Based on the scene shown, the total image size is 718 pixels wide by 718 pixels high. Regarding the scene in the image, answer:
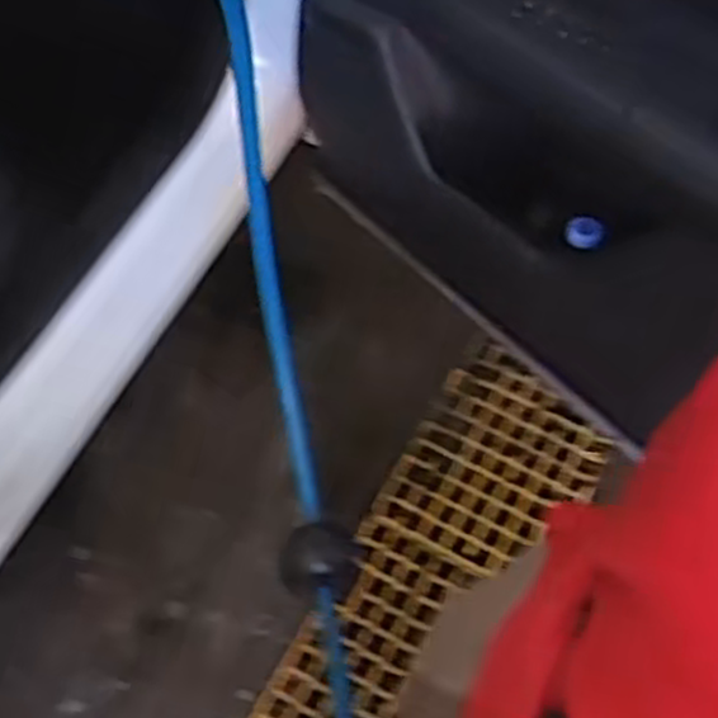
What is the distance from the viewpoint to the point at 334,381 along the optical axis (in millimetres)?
1933

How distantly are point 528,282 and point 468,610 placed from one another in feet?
1.78

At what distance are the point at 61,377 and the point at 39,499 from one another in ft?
0.50

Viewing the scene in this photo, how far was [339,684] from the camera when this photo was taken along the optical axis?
1454 millimetres

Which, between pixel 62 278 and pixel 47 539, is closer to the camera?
pixel 62 278

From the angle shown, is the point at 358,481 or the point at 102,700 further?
the point at 358,481

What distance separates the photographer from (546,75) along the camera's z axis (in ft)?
3.09

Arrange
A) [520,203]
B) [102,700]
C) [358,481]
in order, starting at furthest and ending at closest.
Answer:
[358,481] → [102,700] → [520,203]

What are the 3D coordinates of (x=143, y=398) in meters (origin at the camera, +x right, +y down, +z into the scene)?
(-0.354, 0.066, 1.620)

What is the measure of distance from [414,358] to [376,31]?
2.876 feet

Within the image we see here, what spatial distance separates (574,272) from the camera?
1104 mm

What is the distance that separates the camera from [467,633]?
149.2 cm

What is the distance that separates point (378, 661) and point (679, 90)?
36.40 inches

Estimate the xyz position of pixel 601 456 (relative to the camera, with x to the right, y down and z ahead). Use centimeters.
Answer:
(38.2, 15.4, 165.7)

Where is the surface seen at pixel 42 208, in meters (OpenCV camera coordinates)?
(-0.396, -0.188, 1.220)

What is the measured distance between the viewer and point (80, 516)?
152.6 cm

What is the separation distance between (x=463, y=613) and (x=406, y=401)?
549 millimetres

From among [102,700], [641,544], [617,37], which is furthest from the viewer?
[102,700]

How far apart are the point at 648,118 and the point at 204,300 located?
93.6cm

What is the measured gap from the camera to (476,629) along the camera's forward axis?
150.1 cm

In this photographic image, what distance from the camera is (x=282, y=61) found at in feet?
4.65

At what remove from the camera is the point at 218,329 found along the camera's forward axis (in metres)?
1.67
